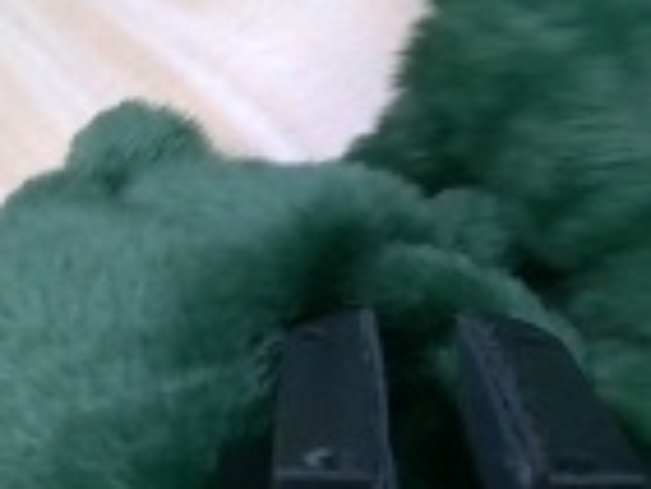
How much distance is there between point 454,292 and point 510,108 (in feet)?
0.11

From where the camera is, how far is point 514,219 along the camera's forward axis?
0.392ft

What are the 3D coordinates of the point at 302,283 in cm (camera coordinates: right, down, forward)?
(-0.2, 0.3, 8.6)

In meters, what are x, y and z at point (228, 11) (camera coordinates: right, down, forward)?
(-0.018, -0.043, 0.191)

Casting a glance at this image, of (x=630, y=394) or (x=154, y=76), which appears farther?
(x=154, y=76)

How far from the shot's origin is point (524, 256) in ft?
0.38

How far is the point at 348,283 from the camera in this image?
3.58 inches

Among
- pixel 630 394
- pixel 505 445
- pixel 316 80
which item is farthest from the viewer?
pixel 316 80

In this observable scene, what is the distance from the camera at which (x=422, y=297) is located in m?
0.09

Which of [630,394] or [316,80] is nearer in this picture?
[630,394]

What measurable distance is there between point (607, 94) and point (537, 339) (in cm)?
4.0

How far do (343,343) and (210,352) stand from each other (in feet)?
0.04

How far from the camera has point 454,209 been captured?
12.1cm

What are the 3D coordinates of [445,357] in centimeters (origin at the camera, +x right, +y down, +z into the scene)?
(1.1, 1.1, 9.5)

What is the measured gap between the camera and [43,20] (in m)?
0.20

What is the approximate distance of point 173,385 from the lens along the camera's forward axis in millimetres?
77

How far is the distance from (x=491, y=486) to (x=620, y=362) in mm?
39

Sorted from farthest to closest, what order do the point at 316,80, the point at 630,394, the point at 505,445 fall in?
the point at 316,80 > the point at 630,394 > the point at 505,445

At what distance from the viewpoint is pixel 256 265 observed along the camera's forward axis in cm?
8.2

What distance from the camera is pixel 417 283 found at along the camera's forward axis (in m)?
0.09

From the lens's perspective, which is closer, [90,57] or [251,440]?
[251,440]

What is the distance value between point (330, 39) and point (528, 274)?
0.08 m
